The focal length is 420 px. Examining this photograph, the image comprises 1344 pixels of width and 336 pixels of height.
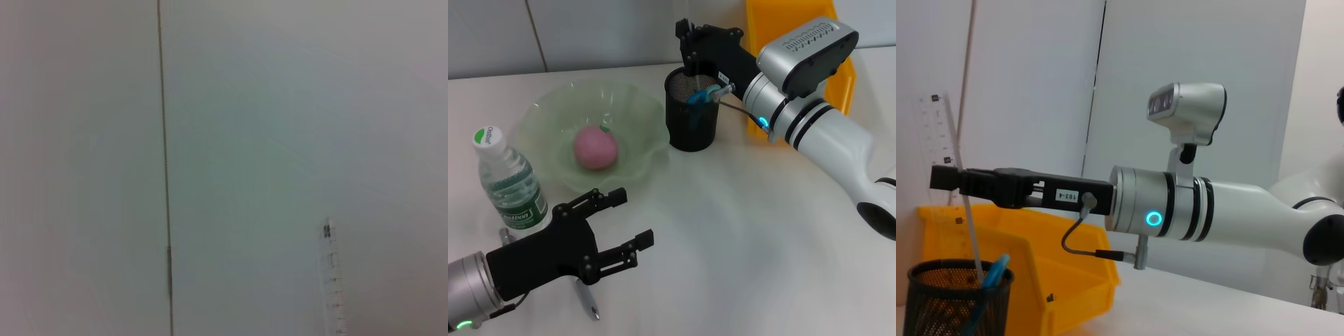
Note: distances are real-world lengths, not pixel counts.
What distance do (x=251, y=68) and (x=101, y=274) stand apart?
278 mm

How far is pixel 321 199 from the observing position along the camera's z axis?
35.2 centimetres

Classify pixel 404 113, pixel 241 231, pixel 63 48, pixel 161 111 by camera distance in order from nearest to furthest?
pixel 404 113 < pixel 241 231 < pixel 161 111 < pixel 63 48

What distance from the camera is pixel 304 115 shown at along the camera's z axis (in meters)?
0.362

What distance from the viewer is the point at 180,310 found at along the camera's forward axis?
42.1cm

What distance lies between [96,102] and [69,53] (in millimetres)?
75

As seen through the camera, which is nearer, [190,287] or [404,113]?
[404,113]

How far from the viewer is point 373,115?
0.334 meters

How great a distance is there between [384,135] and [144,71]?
0.837 feet

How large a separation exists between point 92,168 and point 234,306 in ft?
0.743

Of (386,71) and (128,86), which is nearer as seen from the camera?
(386,71)

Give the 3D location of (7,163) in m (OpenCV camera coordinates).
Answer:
(-0.290, -0.007, 0.561)

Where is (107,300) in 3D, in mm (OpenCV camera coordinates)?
(-132, 144, 469)

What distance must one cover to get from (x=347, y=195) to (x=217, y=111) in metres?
0.148

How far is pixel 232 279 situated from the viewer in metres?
0.391

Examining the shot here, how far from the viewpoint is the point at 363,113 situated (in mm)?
337

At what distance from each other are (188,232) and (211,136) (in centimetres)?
9.8

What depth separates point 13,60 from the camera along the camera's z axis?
0.561m

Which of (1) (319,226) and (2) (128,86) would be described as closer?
(1) (319,226)

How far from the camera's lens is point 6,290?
0.555 metres

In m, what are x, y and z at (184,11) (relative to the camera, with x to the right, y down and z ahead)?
(-0.044, -0.159, 0.430)

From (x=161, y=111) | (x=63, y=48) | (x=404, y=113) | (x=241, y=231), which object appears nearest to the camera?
(x=404, y=113)

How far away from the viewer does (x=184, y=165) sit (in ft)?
1.397
